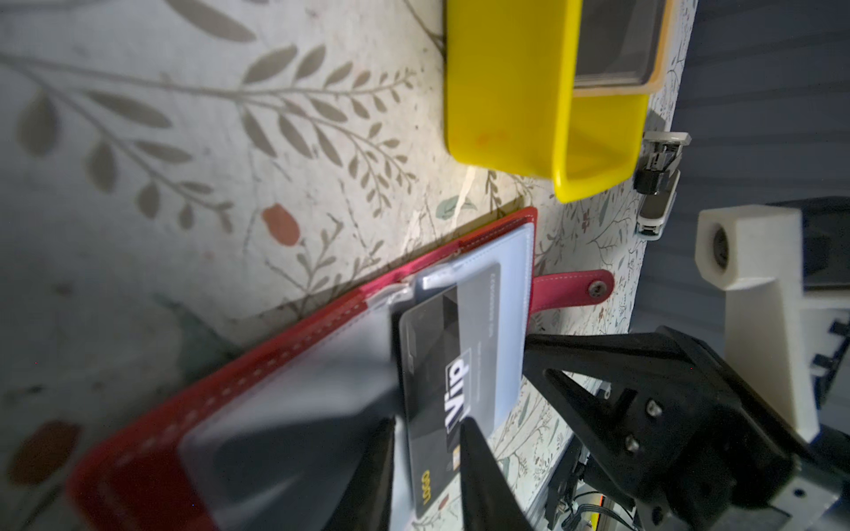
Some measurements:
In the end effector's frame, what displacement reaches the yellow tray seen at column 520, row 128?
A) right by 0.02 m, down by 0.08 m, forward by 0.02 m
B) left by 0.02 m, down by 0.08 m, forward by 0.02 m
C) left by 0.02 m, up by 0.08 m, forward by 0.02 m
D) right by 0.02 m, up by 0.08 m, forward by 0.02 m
D
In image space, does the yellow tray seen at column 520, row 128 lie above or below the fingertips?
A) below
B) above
B
